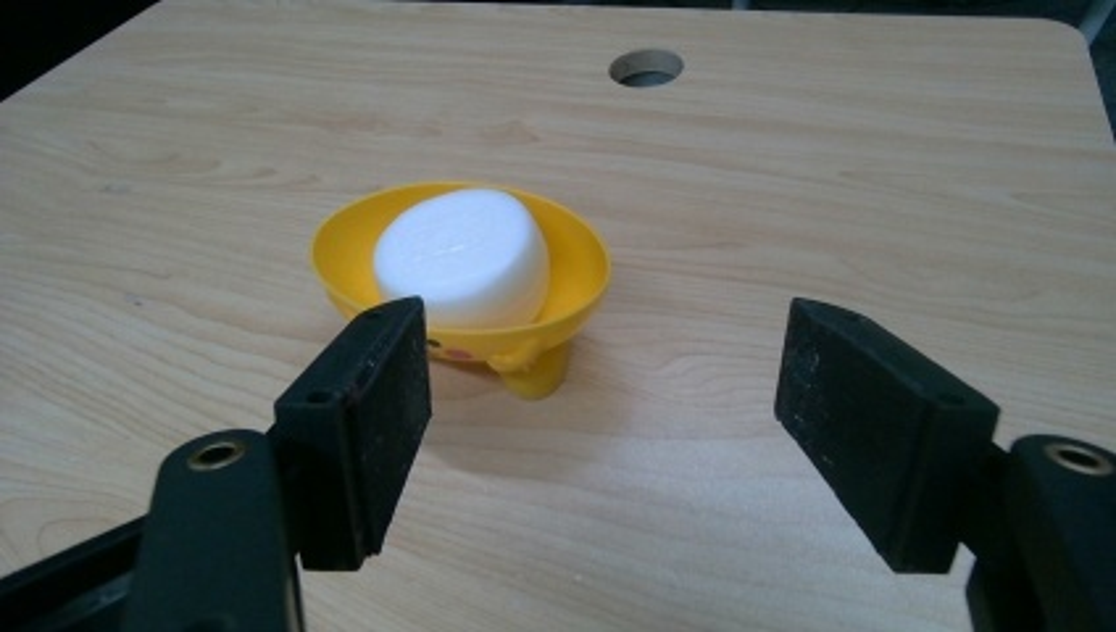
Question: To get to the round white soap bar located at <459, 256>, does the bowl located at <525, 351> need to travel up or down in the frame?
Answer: Up.

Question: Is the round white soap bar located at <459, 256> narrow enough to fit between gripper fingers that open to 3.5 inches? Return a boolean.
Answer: True

